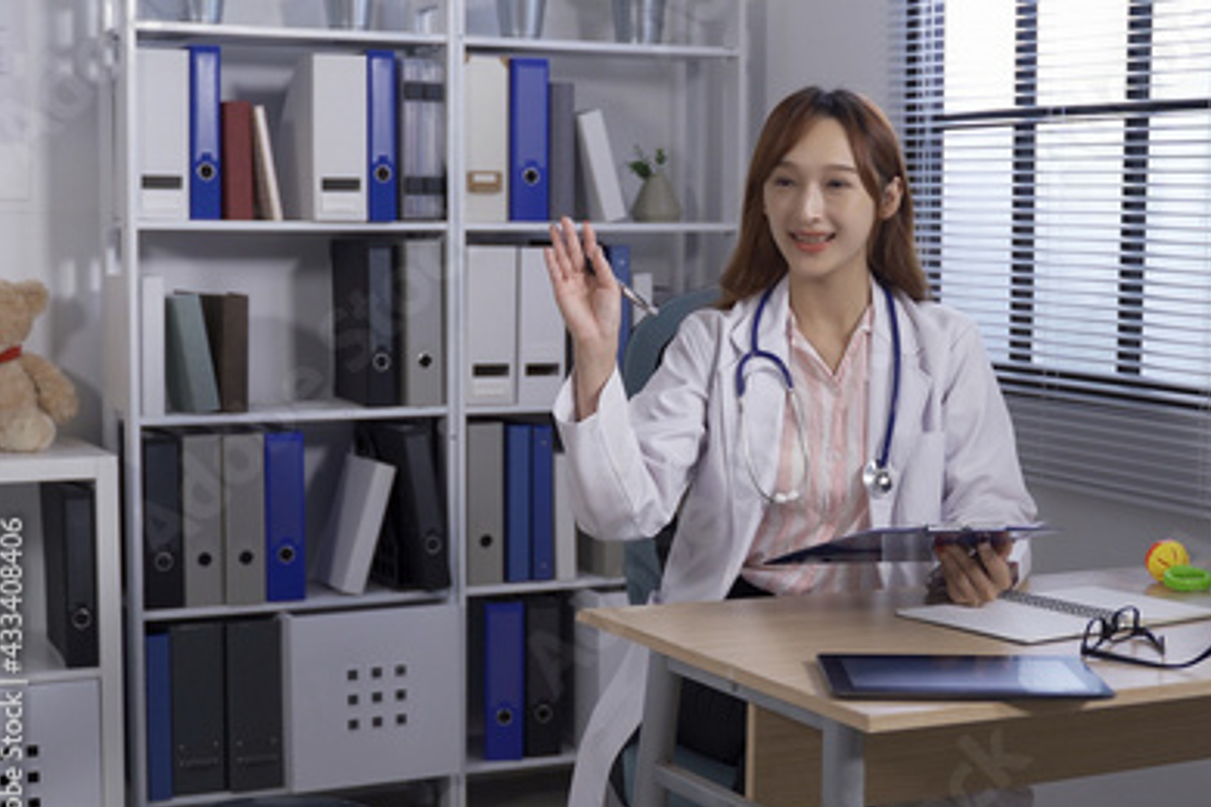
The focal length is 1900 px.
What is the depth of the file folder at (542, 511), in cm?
380.9
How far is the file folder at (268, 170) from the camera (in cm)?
353.5
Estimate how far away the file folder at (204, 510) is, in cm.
350.8
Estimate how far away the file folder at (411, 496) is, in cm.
370.5
